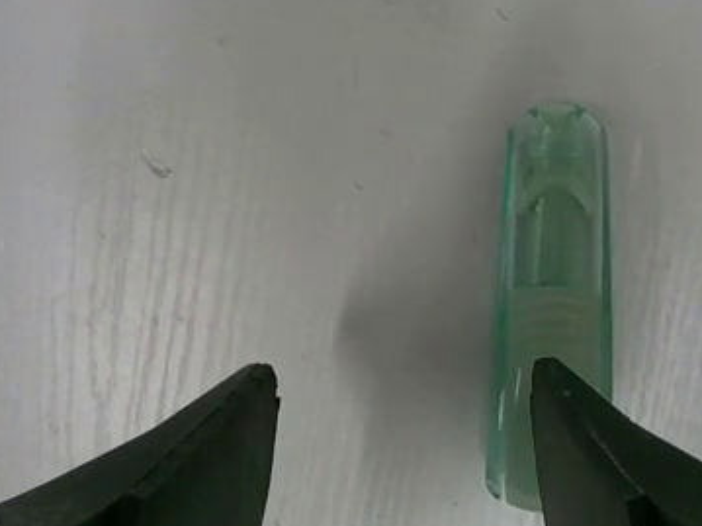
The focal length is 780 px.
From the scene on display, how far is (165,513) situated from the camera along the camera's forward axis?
0.089m

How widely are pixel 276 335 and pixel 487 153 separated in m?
0.061

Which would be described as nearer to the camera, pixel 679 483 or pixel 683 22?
pixel 679 483

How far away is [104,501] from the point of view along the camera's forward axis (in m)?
0.085

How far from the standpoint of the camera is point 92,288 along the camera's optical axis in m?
0.179

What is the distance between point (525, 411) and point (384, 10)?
88 mm

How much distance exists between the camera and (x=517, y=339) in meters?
0.156

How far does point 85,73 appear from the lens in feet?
0.567

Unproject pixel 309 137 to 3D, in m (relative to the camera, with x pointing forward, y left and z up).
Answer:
(0.166, 0.008, 0.026)

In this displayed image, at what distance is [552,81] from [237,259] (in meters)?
0.077

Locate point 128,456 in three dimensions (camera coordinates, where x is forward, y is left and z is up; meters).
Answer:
(0.100, 0.028, -0.024)

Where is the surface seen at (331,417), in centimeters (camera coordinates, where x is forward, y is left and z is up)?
(17.4, 0.4, -3.5)

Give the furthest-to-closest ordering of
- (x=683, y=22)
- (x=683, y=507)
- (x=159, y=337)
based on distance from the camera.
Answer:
(x=159, y=337) → (x=683, y=22) → (x=683, y=507)

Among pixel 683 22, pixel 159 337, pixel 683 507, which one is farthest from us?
pixel 159 337

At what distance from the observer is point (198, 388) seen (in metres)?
0.178

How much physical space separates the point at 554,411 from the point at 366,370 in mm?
61

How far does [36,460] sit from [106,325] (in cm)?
3.8

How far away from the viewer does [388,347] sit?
0.170m

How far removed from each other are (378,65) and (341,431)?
3.15 inches

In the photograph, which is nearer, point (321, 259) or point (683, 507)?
point (683, 507)

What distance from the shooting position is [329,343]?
6.76 inches

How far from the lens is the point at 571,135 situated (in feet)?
0.501

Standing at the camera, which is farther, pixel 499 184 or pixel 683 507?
pixel 499 184
